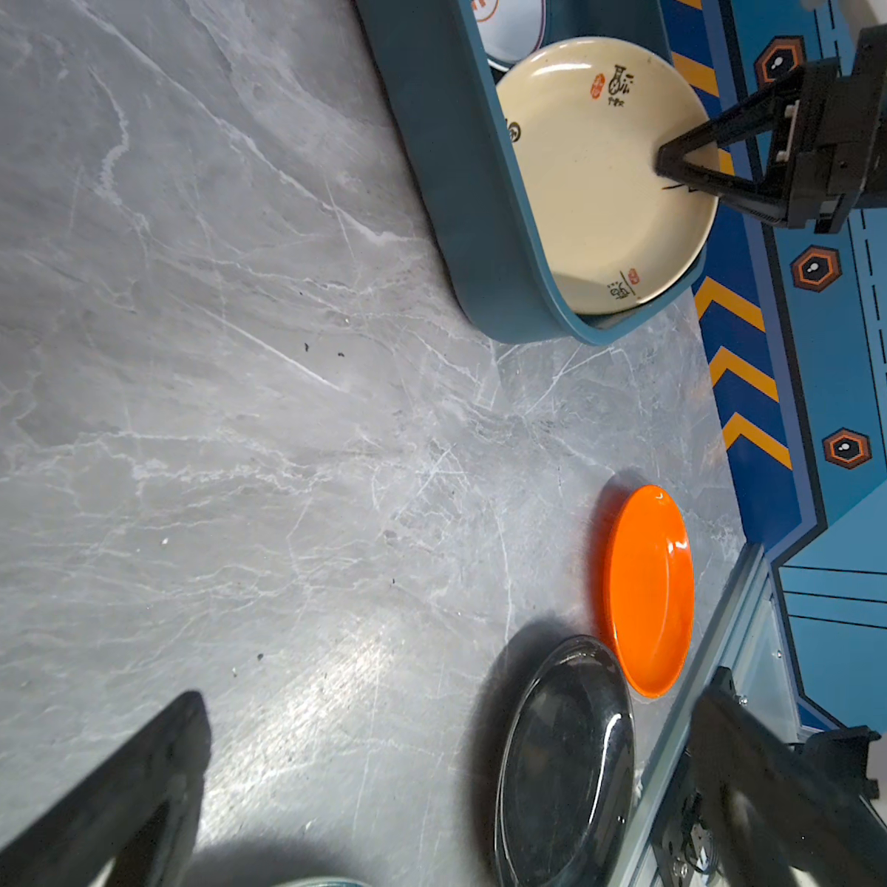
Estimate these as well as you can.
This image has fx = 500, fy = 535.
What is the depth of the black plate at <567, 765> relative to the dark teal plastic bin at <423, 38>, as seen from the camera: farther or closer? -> Farther
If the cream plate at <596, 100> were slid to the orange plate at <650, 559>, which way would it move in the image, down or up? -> Down
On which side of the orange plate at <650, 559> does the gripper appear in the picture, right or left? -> Left
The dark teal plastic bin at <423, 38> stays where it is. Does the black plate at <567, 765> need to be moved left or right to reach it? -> Left
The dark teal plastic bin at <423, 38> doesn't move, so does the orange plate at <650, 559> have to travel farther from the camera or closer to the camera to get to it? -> Closer
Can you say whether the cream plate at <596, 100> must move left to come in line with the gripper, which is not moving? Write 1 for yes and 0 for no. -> 1
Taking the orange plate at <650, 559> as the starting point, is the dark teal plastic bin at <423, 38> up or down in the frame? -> Up
